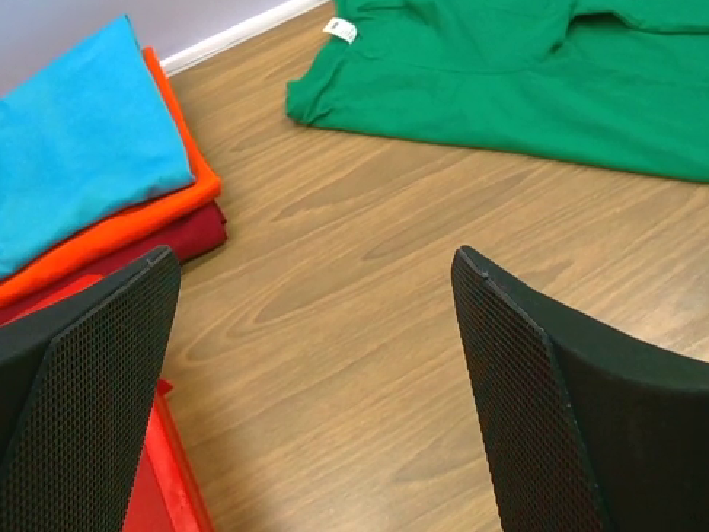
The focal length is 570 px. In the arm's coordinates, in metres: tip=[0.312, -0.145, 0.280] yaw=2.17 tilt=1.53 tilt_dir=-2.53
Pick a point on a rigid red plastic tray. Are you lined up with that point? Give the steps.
Rigid red plastic tray: pixel (165, 474)
Going straight down, the gripper lands at: (411, 468)
Error right in the picture ≈ -0.126 m
Error up in the picture ≈ -0.013 m
Picture right, in the arm's axes = (cos(yaw), sin(yaw)) = (cos(2.17), sin(2.17)) = (-0.564, 0.826)
Picture up, in the arm's axes = (-sin(yaw), cos(yaw)) = (-0.826, -0.564)
Move = error right * picture right + error up * picture up = -0.126 * (-0.564, 0.826) + (-0.013) * (-0.826, -0.564) = (0.082, -0.097) m
Target = tip + move = (0.312, -0.145) + (0.082, -0.097) = (0.394, -0.242) m
Distance to move = sqrt(0.082^2 + (-0.097)^2) = 0.127 m
Lined up (within 0.02 m)? 0.127 >= 0.02, so no
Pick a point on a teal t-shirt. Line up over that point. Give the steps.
Teal t-shirt: pixel (13, 175)
Going straight down, the gripper lands at: (411, 468)
Error right in the picture ≈ -0.302 m
Error up in the picture ≈ 0.215 m
Picture right, in the arm's axes = (cos(yaw), sin(yaw)) = (cos(2.17), sin(2.17)) = (-0.564, 0.826)
Picture up, in the arm's axes = (-sin(yaw), cos(yaw)) = (-0.826, -0.564)
Move = error right * picture right + error up * picture up = -0.302 * (-0.564, 0.826) + 0.215 * (-0.826, -0.564) = (-0.007, -0.371) m
Target = tip + move = (0.312, -0.145) + (-0.007, -0.371) = (0.305, -0.516) m
Distance to move = sqrt((-0.007)^2 + (-0.371)^2) = 0.371 m
Lined up to begin with (within 0.02 m)? 0.371 >= 0.02, so no
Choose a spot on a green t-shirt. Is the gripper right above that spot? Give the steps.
Green t-shirt: pixel (565, 67)
Going straight down, the gripper lands at: (411, 468)
Error right in the picture ≈ 0.160 m
Error up in the picture ≈ 0.309 m
Picture right, in the arm's axes = (cos(yaw), sin(yaw)) = (cos(2.17), sin(2.17)) = (-0.564, 0.826)
Picture up, in the arm's axes = (-sin(yaw), cos(yaw)) = (-0.826, -0.564)
Move = error right * picture right + error up * picture up = 0.160 * (-0.564, 0.826) + 0.309 * (-0.826, -0.564) = (-0.345, -0.042) m
Target = tip + move = (0.312, -0.145) + (-0.345, -0.042) = (-0.033, -0.187) m
Distance to move = sqrt((-0.345)^2 + (-0.042)^2) = 0.348 m
Lined up (within 0.02 m)? 0.348 >= 0.02, so no
